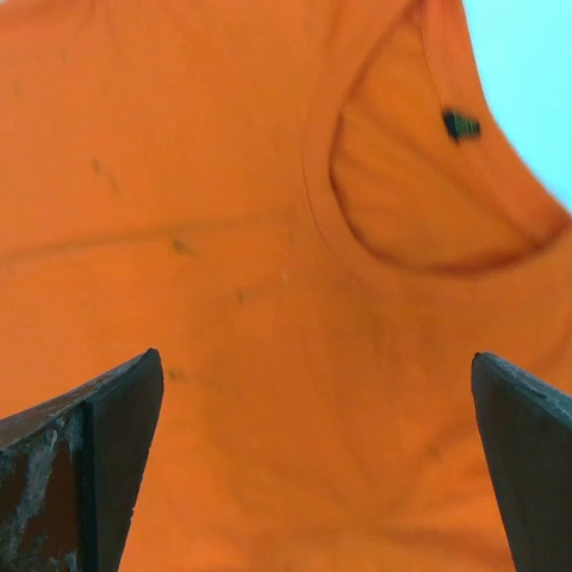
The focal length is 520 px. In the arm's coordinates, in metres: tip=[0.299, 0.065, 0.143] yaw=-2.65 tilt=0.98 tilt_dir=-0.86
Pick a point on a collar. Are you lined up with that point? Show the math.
Collar: at (315, 167)
Going straight down, the gripper lands at: (394, 347)
Offset right in the image ~ -0.044 m
Offset up in the image ~ 0.101 m
Image right, in the arm's axes = (cos(yaw), sin(yaw)) = (cos(-2.65), sin(-2.65)) = (-0.882, -0.472)
Image up, in the arm's axes = (-sin(yaw), cos(yaw)) = (0.472, -0.882)
Move = offset right * image right + offset up * image up = -0.044 * (-0.882, -0.472) + 0.101 * (0.472, -0.882) = (0.086, -0.068) m
Goal = tip + move = (0.299, 0.065) + (0.086, -0.068) = (0.385, -0.003) m
Length of the move = sqrt(0.086**2 + (-0.068)**2) = 0.110 m
Lined up (within 0.02 m)? 0.110 >= 0.02, so no
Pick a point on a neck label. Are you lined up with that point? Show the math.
Neck label: at (460, 123)
Going straight down, the gripper lands at: (394, 347)
Offset right in the image ~ 0.036 m
Offset up in the image ~ 0.117 m
Image right, in the arm's axes = (cos(yaw), sin(yaw)) = (cos(-2.65), sin(-2.65)) = (-0.882, -0.472)
Image up, in the arm's axes = (-sin(yaw), cos(yaw)) = (0.472, -0.882)
Move = offset right * image right + offset up * image up = 0.036 * (-0.882, -0.472) + 0.117 * (0.472, -0.882) = (0.023, -0.120) m
Goal = tip + move = (0.299, 0.065) + (0.023, -0.120) = (0.322, -0.055) m
Length of the move = sqrt(0.023**2 + (-0.120)**2) = 0.122 m
Lined up (within 0.02 m)? 0.122 >= 0.02, so no
